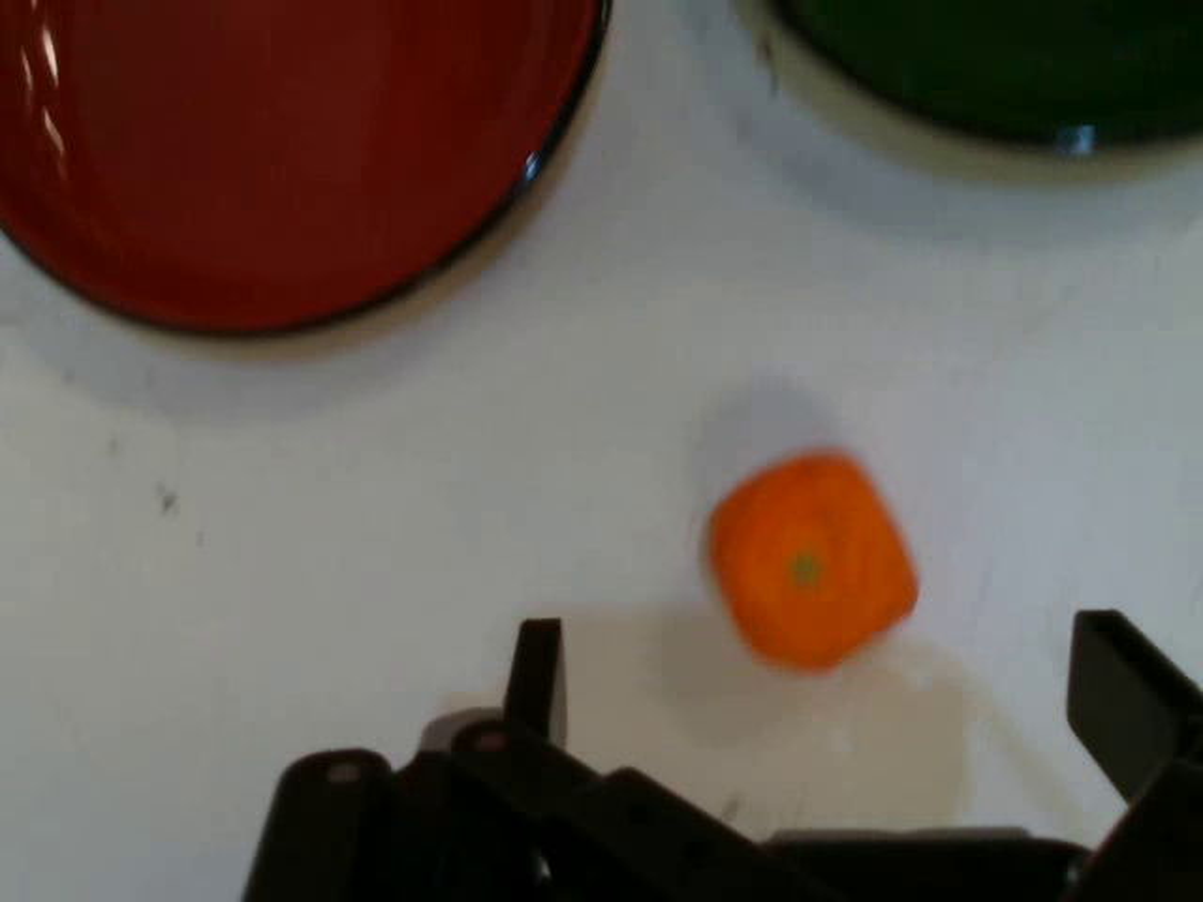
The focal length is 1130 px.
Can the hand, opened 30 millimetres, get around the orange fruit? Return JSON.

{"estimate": false}

